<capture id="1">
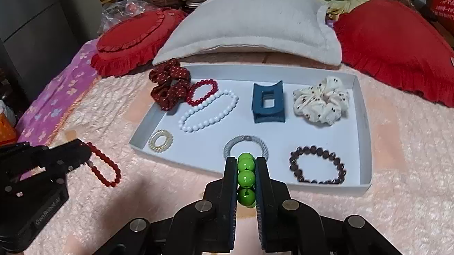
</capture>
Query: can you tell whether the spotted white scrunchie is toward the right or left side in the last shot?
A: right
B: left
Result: A
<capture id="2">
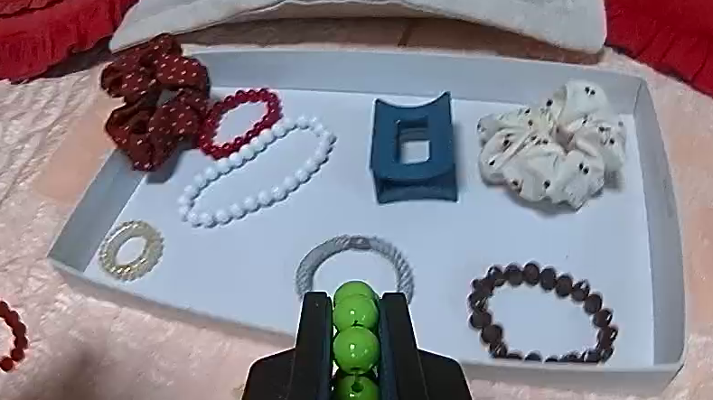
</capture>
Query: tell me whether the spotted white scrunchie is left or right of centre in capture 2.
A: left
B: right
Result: B
